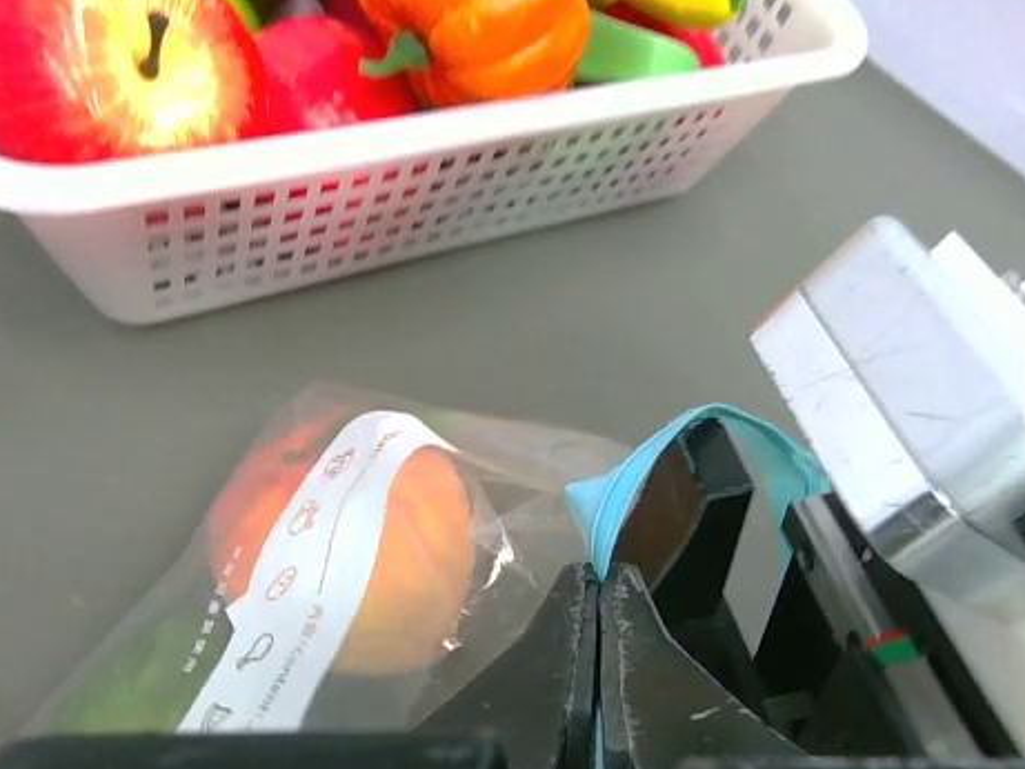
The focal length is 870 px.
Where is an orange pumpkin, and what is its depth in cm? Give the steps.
Pixel: (485, 18)
Edges: (374, 23), (588, 23)
Apparent size = 588 - 374 = 214 px
True size ≈ 6.9 cm
Depth = focal length × true size / apparent size = 870 × 6.9 / 214 = 28.1 cm
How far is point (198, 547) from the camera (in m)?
0.284
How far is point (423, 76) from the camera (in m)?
0.287
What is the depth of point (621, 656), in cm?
10.3
